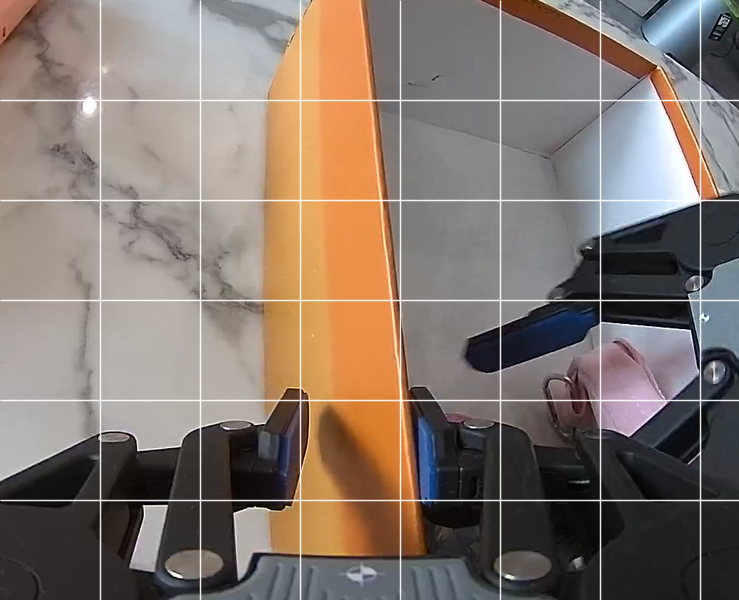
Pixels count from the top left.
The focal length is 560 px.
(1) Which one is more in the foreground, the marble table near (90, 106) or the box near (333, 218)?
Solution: box
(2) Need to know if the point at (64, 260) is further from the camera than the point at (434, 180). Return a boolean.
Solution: False
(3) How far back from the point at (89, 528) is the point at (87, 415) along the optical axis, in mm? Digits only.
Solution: 138
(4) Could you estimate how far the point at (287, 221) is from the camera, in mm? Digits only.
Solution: 224
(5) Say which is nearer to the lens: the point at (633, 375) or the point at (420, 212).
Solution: point at (633, 375)
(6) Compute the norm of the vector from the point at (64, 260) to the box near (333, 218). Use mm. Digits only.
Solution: 129
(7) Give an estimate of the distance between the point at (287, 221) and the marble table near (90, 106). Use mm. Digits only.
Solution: 130
